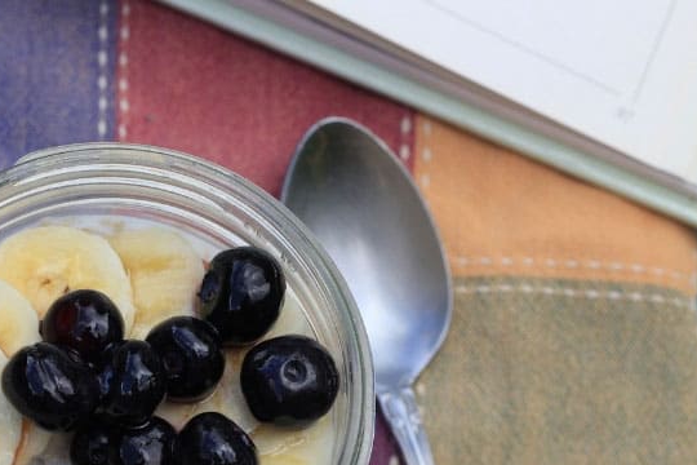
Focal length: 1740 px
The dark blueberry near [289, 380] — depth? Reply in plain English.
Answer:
In camera coordinates, the dark blueberry near [289, 380] has a depth of 0.287 m.
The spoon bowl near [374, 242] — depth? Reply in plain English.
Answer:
In camera coordinates, the spoon bowl near [374, 242] has a depth of 0.368 m.
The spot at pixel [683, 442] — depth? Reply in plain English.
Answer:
In camera coordinates, the spot at pixel [683, 442] has a depth of 0.375 m.
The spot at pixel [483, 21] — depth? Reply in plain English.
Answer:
In camera coordinates, the spot at pixel [483, 21] has a depth of 0.375 m.
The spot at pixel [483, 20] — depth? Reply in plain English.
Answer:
In camera coordinates, the spot at pixel [483, 20] has a depth of 0.375 m.
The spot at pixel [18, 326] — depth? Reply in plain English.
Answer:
In camera coordinates, the spot at pixel [18, 326] has a depth of 0.302 m.
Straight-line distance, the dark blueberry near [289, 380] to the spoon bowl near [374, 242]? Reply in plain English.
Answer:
The vector from the dark blueberry near [289, 380] to the spoon bowl near [374, 242] has a length of 0.089 m.
